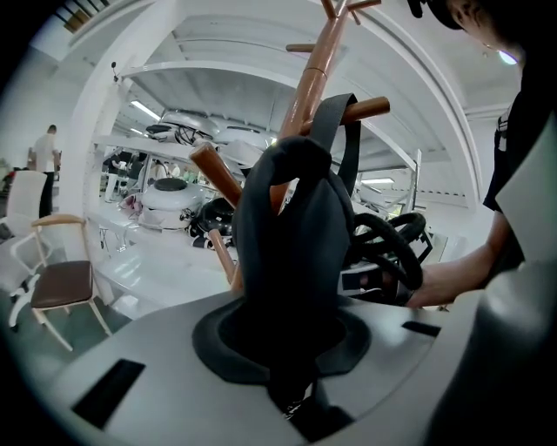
Is the carry strap seen at <336, 118> more than 50 millimetres from where the picture was taken? Yes or no?

yes

Is the spot at pixel <174, 156> more than 200 millimetres from where the picture was taken? Yes or no?

yes

Is the spot at pixel <365, 287> more than 200 millimetres from where the picture was taken? Yes or no?

no

